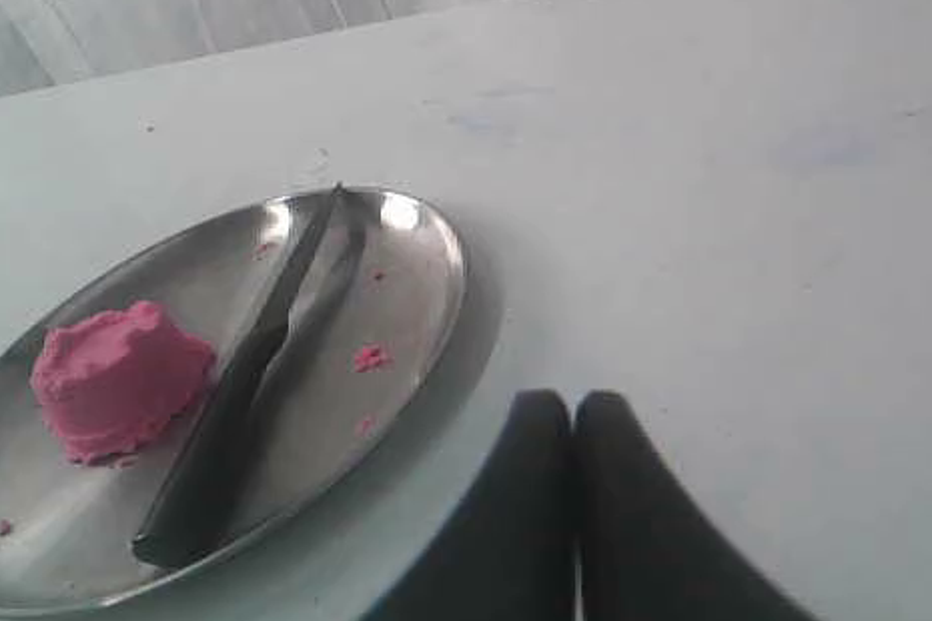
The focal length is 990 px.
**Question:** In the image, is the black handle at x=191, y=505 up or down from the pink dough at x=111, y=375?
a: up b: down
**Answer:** b

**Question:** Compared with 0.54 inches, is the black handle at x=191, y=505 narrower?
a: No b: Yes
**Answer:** a

